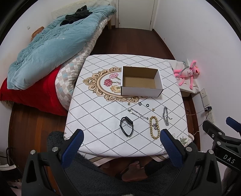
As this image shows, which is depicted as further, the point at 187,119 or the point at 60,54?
the point at 187,119

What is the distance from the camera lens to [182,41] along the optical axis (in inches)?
32.46

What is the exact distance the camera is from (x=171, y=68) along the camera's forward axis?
1.692ft

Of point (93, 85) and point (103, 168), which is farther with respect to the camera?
point (103, 168)

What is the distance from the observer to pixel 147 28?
67.67 inches

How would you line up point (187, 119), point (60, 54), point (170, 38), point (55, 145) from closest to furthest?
1. point (55, 145)
2. point (60, 54)
3. point (187, 119)
4. point (170, 38)

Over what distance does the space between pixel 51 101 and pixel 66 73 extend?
218mm

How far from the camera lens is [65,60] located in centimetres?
45.2

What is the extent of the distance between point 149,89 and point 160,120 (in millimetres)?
143

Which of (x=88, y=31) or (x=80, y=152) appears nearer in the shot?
(x=80, y=152)

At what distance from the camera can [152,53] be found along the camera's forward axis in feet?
4.223

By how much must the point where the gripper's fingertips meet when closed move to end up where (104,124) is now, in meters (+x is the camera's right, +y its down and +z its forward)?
(-0.069, 0.056, 0.229)

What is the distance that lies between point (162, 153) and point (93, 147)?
280 millimetres

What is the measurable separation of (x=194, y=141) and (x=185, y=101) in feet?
1.588

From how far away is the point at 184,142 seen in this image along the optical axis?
0.325 metres

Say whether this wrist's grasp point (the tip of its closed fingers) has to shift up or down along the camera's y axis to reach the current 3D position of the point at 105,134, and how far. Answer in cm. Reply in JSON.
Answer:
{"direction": "down", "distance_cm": 9.0}

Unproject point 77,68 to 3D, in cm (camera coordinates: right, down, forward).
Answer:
(-28.0, -21.5, 50.8)

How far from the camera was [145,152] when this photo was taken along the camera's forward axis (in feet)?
1.032

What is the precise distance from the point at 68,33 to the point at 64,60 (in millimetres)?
225

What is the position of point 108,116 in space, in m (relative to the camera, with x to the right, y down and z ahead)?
(-0.055, 0.056, 0.376)

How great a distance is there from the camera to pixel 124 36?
4.932 feet

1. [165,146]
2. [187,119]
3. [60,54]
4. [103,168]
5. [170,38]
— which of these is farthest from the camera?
[170,38]

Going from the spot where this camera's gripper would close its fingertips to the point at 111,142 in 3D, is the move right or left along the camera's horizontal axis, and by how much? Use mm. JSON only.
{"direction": "left", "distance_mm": 38}

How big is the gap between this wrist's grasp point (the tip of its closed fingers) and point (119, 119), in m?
0.244

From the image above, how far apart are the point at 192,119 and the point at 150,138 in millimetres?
834

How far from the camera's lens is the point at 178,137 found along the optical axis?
0.337m

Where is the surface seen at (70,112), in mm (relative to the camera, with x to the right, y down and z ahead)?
(-232, 48, 373)
